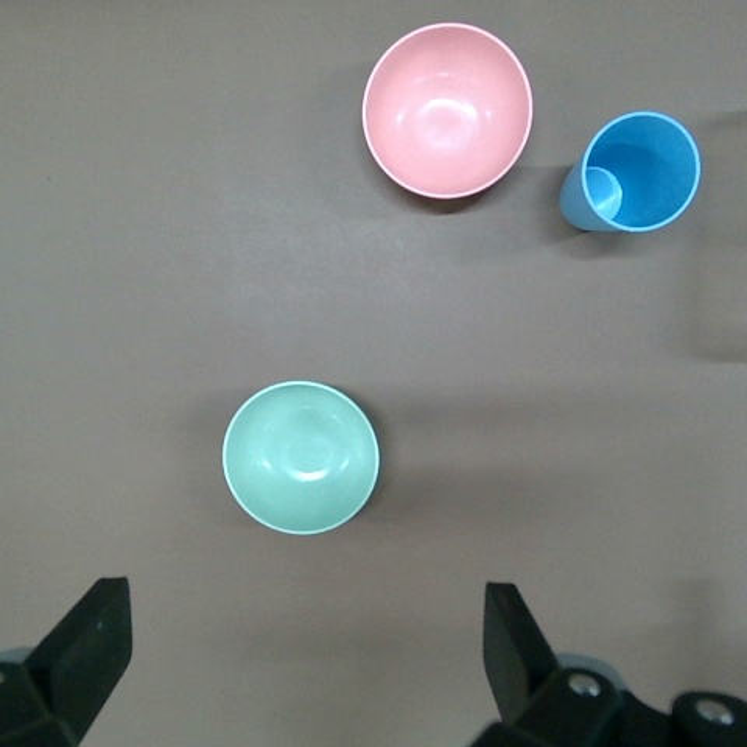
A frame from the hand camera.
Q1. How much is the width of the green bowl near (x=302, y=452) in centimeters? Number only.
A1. 13.9

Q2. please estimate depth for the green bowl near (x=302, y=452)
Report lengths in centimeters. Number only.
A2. 56.9

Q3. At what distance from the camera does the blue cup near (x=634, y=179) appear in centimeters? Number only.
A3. 50.5

